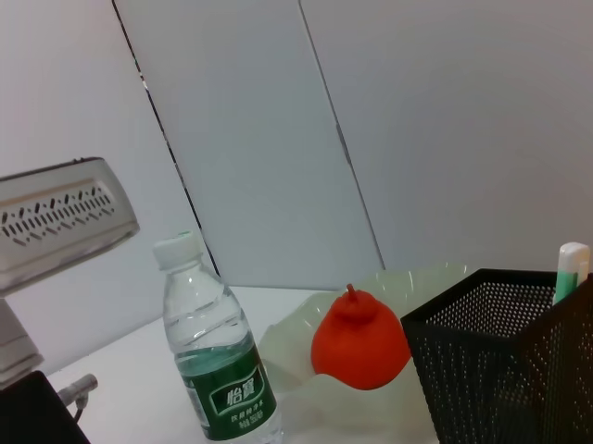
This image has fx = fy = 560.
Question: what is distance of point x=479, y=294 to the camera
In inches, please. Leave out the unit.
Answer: 13.3

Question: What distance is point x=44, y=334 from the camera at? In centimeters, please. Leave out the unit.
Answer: 82.3

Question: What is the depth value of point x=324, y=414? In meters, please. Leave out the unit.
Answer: 0.430

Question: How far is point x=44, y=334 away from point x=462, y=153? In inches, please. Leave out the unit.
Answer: 25.3

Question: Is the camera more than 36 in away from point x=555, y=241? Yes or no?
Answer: No.

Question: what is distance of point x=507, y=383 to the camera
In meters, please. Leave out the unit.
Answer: 0.258

